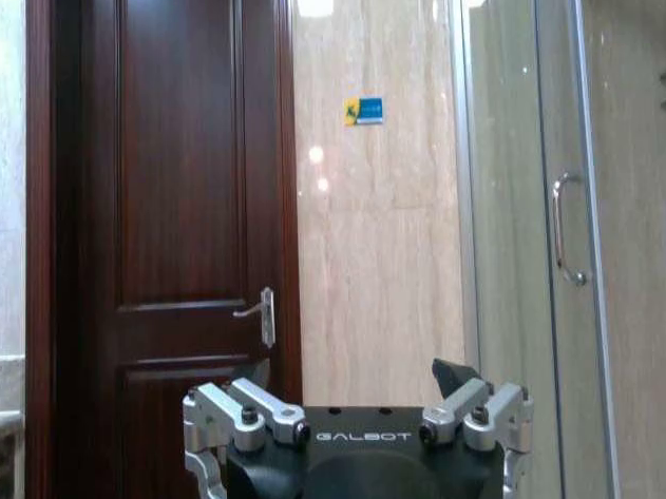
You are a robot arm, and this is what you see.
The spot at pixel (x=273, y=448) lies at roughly 12.9 centimetres from the camera.
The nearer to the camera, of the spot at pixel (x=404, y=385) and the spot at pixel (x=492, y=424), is the spot at pixel (x=492, y=424).
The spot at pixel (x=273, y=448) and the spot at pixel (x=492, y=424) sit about 8.5 centimetres from each other.
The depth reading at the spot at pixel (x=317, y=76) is 109.7 centimetres.
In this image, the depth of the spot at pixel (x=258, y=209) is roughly 116.8 centimetres.
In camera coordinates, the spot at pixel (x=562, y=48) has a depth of 69.3 centimetres.
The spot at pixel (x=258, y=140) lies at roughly 118.2 centimetres from the camera.
